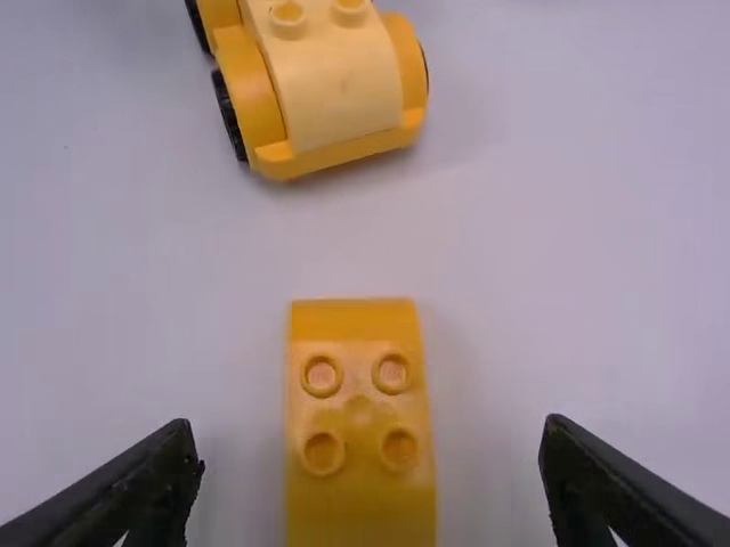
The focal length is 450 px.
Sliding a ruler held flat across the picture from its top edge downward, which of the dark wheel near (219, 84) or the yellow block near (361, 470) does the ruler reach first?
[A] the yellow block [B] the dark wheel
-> [B] the dark wheel
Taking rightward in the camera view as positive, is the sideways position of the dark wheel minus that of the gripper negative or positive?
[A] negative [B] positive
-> [A] negative
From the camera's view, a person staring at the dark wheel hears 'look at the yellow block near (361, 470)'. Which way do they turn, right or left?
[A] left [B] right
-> [B] right
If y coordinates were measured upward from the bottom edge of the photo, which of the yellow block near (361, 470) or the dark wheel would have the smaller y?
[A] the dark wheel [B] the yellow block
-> [B] the yellow block
